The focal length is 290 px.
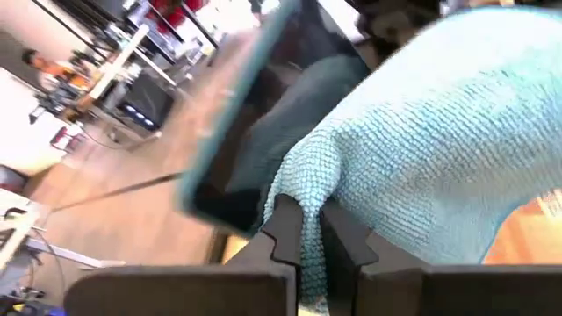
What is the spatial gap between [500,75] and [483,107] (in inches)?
0.53

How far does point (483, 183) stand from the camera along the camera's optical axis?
0.102 meters

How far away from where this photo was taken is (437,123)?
0.308ft

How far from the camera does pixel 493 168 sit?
9.8cm

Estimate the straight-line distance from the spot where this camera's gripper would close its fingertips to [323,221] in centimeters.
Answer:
2.6

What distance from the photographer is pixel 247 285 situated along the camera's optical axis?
3.4cm

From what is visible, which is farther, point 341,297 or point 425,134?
point 425,134

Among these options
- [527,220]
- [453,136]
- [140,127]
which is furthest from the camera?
[140,127]

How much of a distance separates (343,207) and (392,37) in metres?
0.133

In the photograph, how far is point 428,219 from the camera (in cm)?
10.3

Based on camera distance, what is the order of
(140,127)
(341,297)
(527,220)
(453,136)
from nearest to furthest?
(341,297), (453,136), (527,220), (140,127)

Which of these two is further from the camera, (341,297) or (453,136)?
(453,136)

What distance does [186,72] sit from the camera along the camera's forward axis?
4061 mm

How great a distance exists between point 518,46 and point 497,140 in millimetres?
35

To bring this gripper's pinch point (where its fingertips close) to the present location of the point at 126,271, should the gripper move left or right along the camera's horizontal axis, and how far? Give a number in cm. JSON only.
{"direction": "left", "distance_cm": 2.9}

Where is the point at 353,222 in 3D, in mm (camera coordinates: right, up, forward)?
(20, -17, 80)

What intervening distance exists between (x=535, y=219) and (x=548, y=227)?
0.038ft

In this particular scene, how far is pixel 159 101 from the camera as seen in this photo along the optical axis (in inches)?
146.16

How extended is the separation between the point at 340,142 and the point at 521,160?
63mm

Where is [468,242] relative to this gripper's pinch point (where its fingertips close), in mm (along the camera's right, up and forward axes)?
(63, -13, 1)

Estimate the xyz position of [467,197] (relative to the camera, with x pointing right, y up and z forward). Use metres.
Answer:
(0.068, -0.014, 0.104)

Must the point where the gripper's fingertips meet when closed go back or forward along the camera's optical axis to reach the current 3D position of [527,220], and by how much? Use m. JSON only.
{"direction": "forward", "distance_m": 0.166}

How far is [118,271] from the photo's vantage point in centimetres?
3.4

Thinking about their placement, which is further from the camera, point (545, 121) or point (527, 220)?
point (527, 220)

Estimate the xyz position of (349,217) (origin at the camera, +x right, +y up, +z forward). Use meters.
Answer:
(0.019, -0.017, 0.084)

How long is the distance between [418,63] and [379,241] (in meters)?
0.073

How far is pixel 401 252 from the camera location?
0.210 ft
